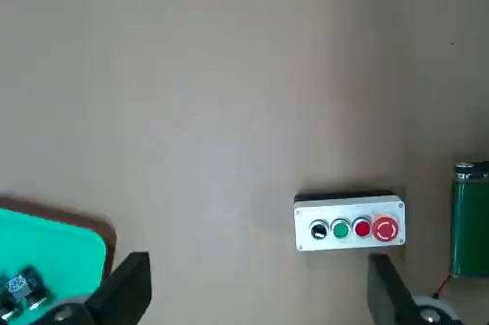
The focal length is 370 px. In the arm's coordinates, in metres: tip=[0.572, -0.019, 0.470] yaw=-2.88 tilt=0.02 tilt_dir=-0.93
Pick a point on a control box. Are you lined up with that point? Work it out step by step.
Control box: at (357, 222)
Where the gripper would land: (283, 139)
Offset right in the image ≈ 0.113 m
Offset up in the image ≈ -0.119 m
Image right, in the arm's axes = (cos(yaw), sin(yaw)) = (cos(-2.88), sin(-2.88)) = (-0.966, -0.259)
Image up, in the arm's axes = (-sin(yaw), cos(yaw)) = (0.259, -0.966)
Move = offset right × image right + offset up × image up = 0.113 × (-0.966, -0.259) + (-0.119) × (0.259, -0.966) = (-0.140, 0.086) m
New position = tip + move = (0.572, -0.019) + (-0.140, 0.086) = (0.432, 0.067) m
Distance to move = √((-0.140)² + 0.086²) = 0.164 m
Lined up (within 0.02 m)? 0.164 ≥ 0.02, so no
